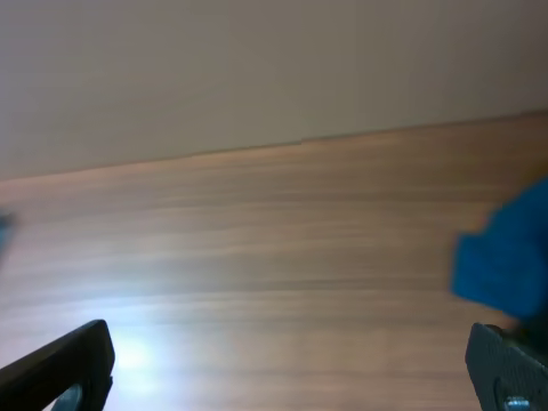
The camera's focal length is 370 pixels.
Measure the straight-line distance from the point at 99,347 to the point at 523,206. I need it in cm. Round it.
The point at 523,206 lies at a distance from the point at 99,347 of about 49 centimeters.

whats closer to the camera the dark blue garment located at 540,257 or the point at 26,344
When the dark blue garment located at 540,257 and the point at 26,344 are compared by distance to the camera, the closer is the dark blue garment located at 540,257.

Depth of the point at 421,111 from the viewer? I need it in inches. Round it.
Seen from the camera, the point at 421,111 lies at a depth of 20 inches.

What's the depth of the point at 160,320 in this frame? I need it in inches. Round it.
The estimated depth of the point at 160,320 from the camera is 20 inches.

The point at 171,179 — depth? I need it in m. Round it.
In this image, the depth of the point at 171,179 is roughly 0.60 meters.

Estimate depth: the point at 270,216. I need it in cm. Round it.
The depth of the point at 270,216 is 53 centimeters.

